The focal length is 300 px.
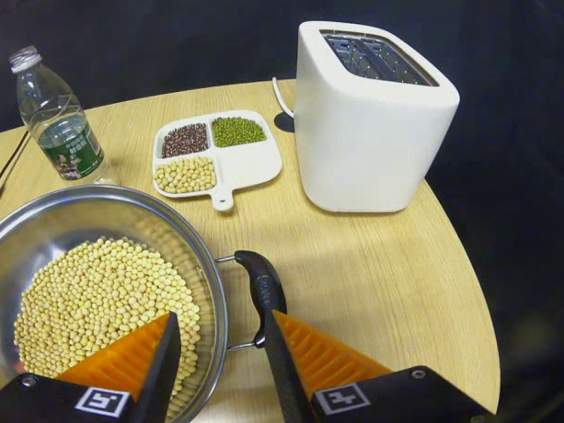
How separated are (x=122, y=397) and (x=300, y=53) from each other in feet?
1.167

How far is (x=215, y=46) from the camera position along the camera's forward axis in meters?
0.464

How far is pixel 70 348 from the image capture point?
174 millimetres

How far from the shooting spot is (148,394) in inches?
2.83

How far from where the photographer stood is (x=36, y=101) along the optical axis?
0.564ft

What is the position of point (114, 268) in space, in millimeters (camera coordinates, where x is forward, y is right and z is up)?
(231, -148, -62)

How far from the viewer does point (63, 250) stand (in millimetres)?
232

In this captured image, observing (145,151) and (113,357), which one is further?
(145,151)

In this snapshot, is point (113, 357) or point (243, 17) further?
point (243, 17)

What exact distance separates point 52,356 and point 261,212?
25.6 centimetres

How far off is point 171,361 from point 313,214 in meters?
0.216

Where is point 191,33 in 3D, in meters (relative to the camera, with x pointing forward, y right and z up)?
(0.429, -0.148, 0.371)

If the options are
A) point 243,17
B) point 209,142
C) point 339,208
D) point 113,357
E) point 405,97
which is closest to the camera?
point 113,357

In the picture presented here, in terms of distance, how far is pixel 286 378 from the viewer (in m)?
0.094

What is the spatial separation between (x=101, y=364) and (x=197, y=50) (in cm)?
56.8

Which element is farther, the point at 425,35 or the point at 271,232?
the point at 425,35

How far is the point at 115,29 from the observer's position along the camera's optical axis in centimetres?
37.5

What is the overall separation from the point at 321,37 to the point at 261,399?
0.368 metres

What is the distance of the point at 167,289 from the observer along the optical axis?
221mm

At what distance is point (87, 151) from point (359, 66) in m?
0.286

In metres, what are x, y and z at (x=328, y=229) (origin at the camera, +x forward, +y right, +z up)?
(0.285, 0.046, -0.020)

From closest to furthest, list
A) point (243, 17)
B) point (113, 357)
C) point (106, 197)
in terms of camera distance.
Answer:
point (113, 357)
point (106, 197)
point (243, 17)

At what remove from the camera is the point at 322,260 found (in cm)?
26.2
